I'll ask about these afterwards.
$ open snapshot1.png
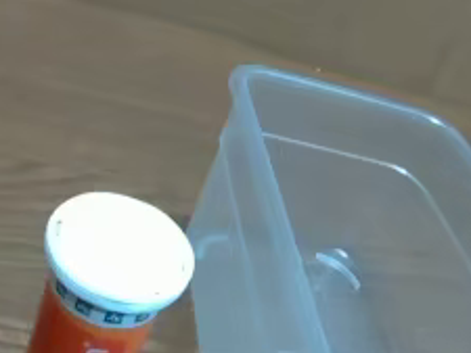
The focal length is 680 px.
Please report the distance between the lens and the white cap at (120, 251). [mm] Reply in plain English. Somewhere near 147 millimetres.
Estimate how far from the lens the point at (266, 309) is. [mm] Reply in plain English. It's 239 millimetres away.
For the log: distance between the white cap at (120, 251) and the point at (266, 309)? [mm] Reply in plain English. ~104 millimetres
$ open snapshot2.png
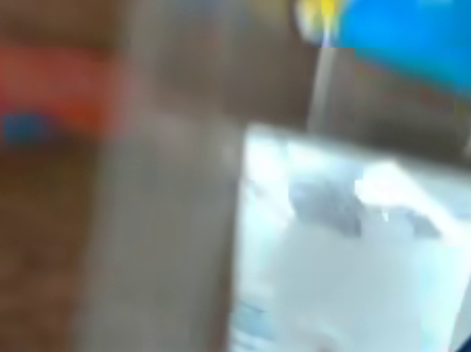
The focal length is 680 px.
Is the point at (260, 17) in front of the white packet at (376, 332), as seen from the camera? no
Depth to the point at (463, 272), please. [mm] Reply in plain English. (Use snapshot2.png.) About 164 millimetres from the camera.
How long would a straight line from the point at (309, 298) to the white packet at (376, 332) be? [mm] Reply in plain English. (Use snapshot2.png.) Straight line: 19 millimetres.
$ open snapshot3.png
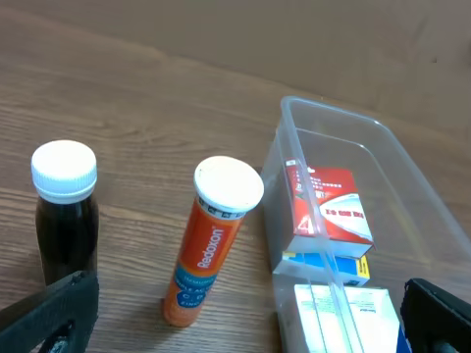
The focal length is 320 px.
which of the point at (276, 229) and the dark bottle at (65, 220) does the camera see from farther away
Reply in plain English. The point at (276, 229) is further away.
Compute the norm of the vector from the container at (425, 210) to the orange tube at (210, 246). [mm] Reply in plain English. Just about 211 millimetres.
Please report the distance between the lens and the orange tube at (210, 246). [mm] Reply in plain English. Close to 162 millimetres.
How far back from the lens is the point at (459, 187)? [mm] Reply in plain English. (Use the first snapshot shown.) Estimated at 360 millimetres.
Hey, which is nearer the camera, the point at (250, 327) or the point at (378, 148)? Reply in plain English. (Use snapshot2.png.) The point at (250, 327) is nearer the lens.
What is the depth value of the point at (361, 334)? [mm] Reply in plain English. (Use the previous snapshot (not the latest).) Close to 174 millimetres.
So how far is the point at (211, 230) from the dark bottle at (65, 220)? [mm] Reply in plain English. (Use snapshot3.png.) They're about 79 millimetres apart.
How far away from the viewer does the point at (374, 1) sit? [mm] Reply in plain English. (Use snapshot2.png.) It's roughly 167 millimetres from the lens.
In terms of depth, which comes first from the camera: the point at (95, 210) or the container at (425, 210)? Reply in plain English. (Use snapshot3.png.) Closer: the point at (95, 210)
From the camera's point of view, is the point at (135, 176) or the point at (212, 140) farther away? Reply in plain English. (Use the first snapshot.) Farther: the point at (212, 140)
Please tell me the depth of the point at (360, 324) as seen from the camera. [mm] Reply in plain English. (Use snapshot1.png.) The camera is 379 millimetres from the point at (360, 324).
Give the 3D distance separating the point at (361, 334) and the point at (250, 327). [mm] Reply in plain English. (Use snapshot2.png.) approx 30 millimetres
